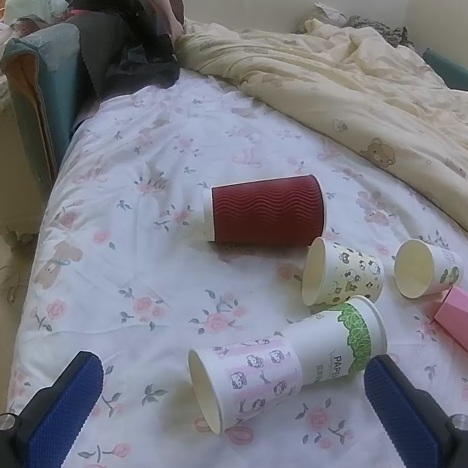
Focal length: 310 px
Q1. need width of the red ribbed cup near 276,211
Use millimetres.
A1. 70 mm

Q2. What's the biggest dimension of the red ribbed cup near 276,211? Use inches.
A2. 5.0 in

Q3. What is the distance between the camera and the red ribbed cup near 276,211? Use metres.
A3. 0.315 m

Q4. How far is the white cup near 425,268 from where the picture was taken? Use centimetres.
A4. 30.7 cm

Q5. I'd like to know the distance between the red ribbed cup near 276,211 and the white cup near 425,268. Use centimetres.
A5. 18.5 cm

